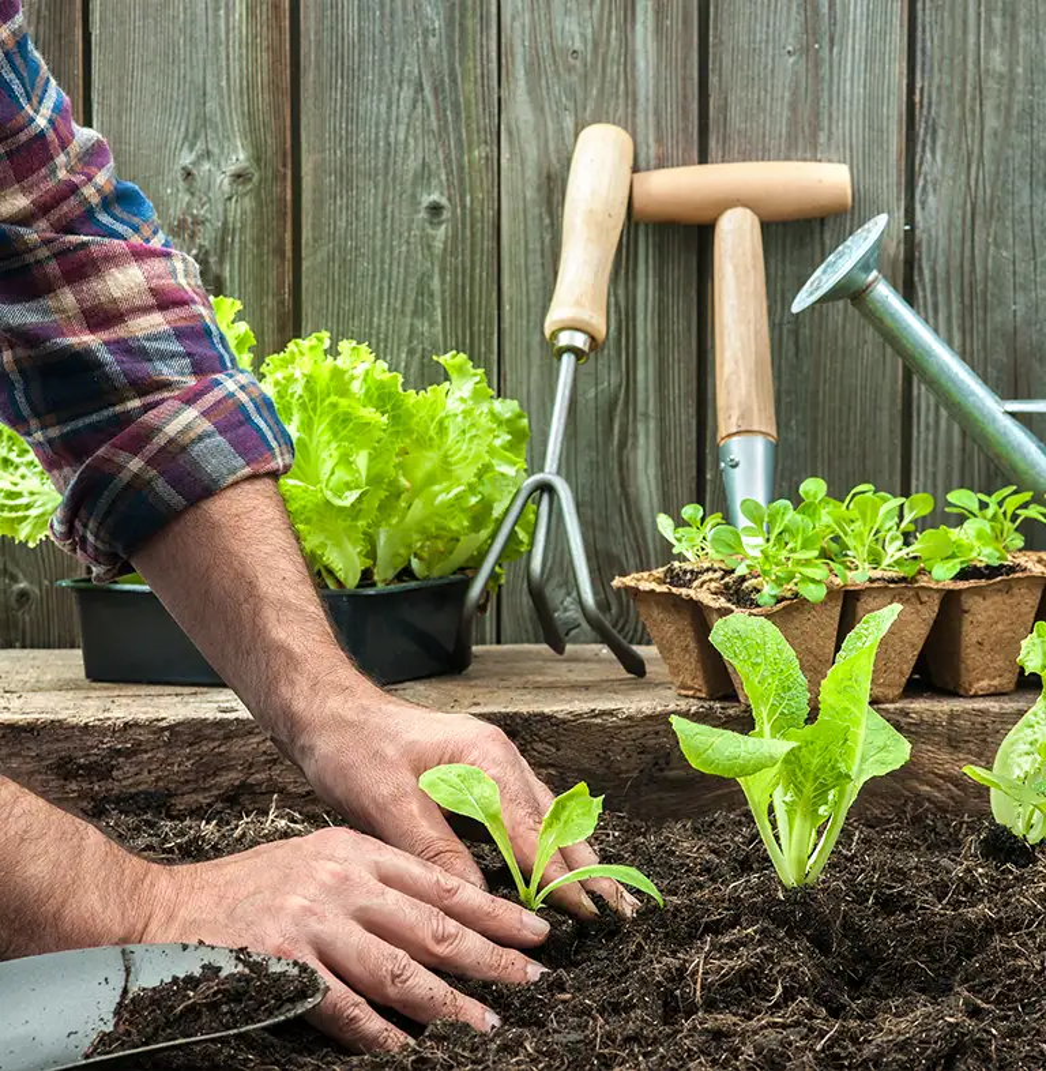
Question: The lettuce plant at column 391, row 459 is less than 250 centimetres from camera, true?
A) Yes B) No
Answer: A

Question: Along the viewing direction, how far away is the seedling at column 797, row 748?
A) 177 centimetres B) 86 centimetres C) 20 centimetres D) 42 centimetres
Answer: B

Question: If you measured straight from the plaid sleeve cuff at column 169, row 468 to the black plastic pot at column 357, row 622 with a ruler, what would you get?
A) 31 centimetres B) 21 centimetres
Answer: B

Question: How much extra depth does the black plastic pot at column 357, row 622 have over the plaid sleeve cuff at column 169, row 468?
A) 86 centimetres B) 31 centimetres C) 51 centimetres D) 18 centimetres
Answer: D

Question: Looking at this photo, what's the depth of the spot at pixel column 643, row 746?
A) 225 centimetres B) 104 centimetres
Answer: B

